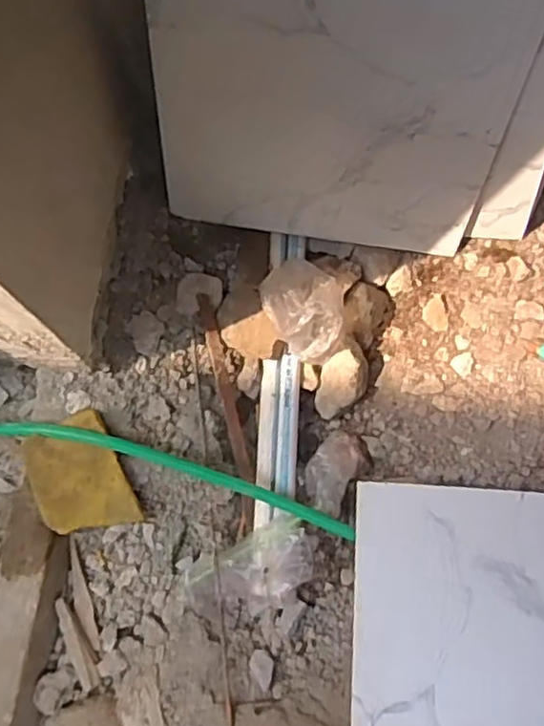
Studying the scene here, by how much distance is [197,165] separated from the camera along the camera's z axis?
1.072m

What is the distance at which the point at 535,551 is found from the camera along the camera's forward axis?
38.20 inches

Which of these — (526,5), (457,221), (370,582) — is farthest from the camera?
(457,221)

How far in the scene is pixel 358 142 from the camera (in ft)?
3.190

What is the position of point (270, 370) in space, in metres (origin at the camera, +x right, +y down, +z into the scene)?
(0.002, 0.006, 1.117)

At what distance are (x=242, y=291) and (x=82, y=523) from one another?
0.431m

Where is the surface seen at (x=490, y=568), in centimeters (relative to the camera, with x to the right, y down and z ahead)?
(30.7, 28.1, 95.7)

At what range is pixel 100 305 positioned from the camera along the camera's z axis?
107.2 cm

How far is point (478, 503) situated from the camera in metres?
0.987

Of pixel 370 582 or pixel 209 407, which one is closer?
pixel 370 582

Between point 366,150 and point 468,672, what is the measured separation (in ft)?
2.414

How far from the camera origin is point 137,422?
1047 mm

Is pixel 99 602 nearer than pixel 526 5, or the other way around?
pixel 526 5

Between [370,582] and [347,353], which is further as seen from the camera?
[347,353]

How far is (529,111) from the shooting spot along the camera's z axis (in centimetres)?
88.0

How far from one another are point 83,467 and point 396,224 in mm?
612

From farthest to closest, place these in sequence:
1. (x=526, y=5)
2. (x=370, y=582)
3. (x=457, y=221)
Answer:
(x=457, y=221)
(x=370, y=582)
(x=526, y=5)

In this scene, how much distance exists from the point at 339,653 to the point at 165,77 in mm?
864

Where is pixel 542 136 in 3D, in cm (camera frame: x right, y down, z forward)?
(38.4, -32.2, 92.1)

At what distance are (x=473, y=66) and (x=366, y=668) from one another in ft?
2.620

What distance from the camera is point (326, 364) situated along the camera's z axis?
109.7 cm

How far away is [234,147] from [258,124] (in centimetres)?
6.2

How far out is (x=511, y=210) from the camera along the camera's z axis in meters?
1.055
